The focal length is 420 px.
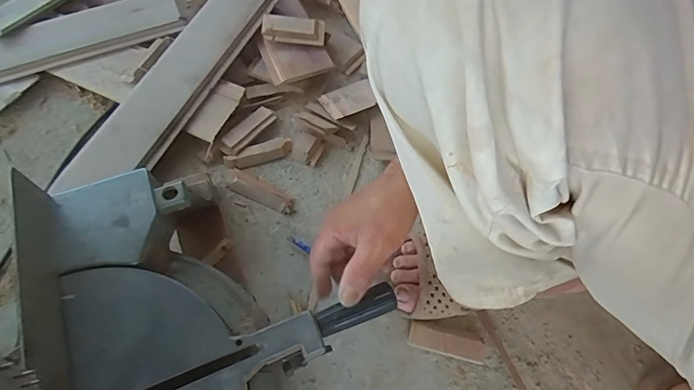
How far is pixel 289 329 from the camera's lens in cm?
38.3

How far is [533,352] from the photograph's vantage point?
1.607ft

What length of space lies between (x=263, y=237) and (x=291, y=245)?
0.125 feet

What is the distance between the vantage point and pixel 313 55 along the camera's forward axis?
25.70 inches

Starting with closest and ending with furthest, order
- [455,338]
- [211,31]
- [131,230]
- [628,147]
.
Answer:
[628,147], [131,230], [455,338], [211,31]

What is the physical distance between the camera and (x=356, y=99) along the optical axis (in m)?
0.623

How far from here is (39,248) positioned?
389mm

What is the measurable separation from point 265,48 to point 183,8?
0.633 feet

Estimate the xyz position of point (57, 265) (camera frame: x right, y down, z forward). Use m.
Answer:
(-0.269, 0.065, 0.390)

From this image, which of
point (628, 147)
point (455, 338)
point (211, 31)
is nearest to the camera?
point (628, 147)

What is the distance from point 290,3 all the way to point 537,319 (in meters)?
0.618

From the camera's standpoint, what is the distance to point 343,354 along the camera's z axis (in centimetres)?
47.8

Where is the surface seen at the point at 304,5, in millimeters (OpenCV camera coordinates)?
(-75, -339, 748)

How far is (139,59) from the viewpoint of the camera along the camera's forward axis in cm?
63.7

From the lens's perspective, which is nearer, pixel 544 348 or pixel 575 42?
pixel 575 42

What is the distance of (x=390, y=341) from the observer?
0.487 m

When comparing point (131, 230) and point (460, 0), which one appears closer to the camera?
point (460, 0)

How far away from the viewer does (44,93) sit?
62.7 centimetres

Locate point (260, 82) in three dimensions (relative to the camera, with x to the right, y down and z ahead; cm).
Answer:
(-13.5, -17.6, 65.4)

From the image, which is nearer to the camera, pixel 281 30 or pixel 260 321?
pixel 260 321

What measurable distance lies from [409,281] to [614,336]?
25.9 centimetres

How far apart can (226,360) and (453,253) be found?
218 mm

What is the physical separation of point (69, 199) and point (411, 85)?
397 millimetres
